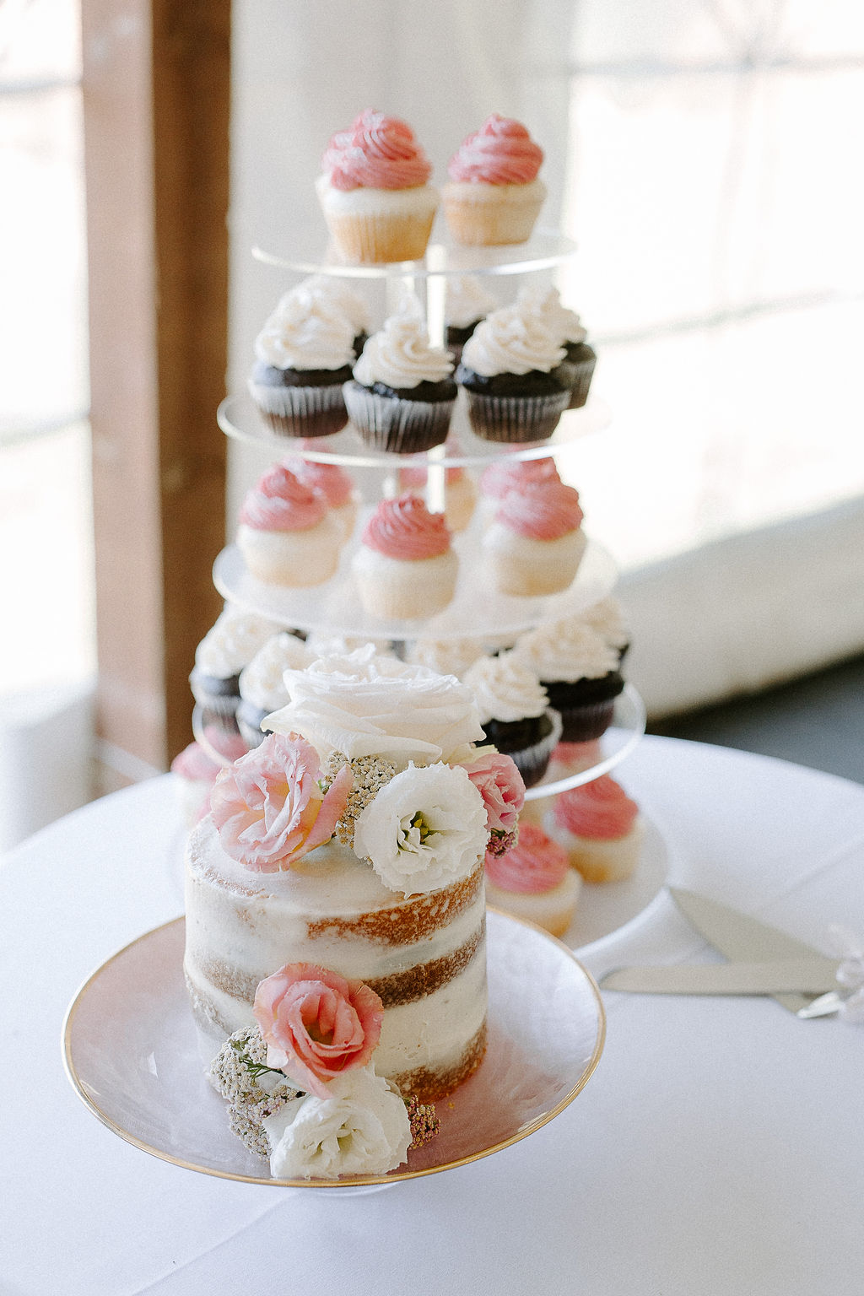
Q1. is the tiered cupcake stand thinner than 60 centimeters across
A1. yes

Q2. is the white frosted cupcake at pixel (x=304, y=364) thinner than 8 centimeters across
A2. yes

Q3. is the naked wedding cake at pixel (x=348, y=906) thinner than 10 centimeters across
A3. no

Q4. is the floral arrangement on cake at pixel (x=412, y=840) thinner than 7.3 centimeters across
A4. no

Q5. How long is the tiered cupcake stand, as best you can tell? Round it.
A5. around 45 centimeters

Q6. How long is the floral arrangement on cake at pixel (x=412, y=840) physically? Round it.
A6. around 24 centimeters

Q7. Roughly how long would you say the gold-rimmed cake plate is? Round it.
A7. around 26 centimeters

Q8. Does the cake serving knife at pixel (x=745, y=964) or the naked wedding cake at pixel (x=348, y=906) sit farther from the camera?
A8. the cake serving knife

